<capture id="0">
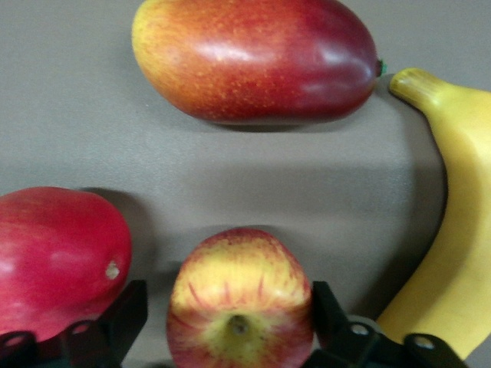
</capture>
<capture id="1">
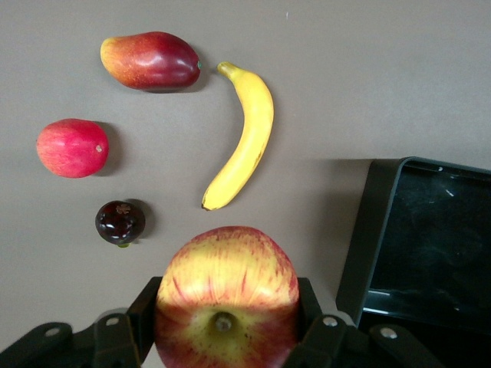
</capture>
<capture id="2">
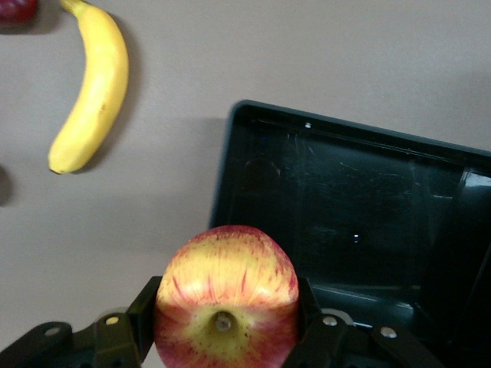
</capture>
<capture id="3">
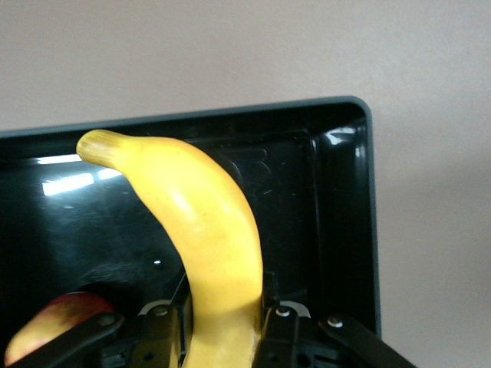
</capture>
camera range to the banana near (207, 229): 130 mm.
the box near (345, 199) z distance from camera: 224 mm.
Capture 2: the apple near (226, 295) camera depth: 114 mm.
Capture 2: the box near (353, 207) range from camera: 340 mm.
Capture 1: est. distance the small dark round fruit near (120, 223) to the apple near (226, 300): 307 mm.
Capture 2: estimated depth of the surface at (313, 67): 318 mm.
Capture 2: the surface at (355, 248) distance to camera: 349 mm.
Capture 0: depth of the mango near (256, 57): 124 mm.
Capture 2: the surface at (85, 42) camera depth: 303 mm.
